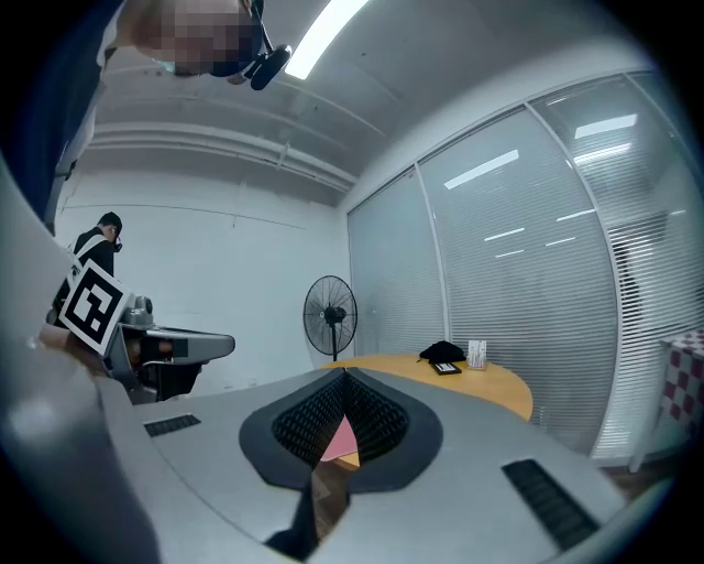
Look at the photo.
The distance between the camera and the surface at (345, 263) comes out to 203 centimetres.
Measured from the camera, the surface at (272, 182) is 181 centimetres away.
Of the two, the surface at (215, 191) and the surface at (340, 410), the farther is the surface at (215, 191).
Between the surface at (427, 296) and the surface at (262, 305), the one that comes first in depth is the surface at (427, 296).
